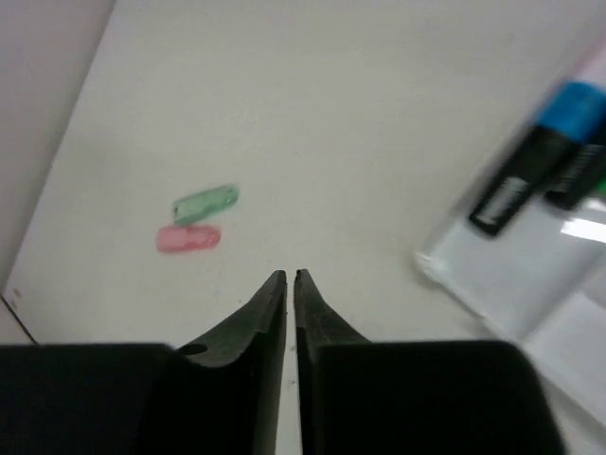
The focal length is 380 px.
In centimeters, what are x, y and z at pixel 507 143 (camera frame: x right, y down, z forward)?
(13.6, -5.8, 25.0)

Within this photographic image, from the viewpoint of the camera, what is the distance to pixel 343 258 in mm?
297

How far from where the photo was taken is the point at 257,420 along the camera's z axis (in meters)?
0.075

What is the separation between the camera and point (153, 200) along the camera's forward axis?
1.418ft

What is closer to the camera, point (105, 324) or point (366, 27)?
point (366, 27)

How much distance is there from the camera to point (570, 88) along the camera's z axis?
22.1cm

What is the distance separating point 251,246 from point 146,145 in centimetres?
22.1

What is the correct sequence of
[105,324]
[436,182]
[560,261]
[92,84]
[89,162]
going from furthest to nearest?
[92,84] > [89,162] > [105,324] > [436,182] > [560,261]

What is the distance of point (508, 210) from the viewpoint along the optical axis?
22.9 centimetres

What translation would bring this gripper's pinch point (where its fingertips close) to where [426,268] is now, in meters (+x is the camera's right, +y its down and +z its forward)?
(0.091, 0.008, 0.113)

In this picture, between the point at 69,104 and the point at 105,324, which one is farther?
the point at 69,104

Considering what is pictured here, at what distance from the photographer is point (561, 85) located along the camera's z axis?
0.239 metres

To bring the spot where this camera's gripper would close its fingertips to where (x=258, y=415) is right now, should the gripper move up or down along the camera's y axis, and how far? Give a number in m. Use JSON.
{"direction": "down", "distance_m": 0.020}

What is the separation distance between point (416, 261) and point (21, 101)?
0.610m

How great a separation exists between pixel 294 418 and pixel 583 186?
0.253m

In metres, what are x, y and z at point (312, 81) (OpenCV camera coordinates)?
(0.007, -0.138, 0.345)

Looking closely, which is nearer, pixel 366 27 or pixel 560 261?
pixel 560 261

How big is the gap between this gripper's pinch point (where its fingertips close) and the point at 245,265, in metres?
0.202

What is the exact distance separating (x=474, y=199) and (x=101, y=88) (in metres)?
0.540

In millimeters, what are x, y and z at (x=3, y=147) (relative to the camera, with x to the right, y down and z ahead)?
(-448, -123, 550)

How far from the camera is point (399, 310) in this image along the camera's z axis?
0.875 feet

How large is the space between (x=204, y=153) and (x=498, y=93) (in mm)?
282

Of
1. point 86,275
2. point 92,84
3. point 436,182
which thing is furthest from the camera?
point 92,84

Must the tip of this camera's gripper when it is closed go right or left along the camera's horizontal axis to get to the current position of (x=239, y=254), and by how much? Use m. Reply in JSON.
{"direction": "left", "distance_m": 0.056}

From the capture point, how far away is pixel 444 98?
27.8 cm

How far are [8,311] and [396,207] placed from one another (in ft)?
2.009

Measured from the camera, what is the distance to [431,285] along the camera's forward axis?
10.18 inches
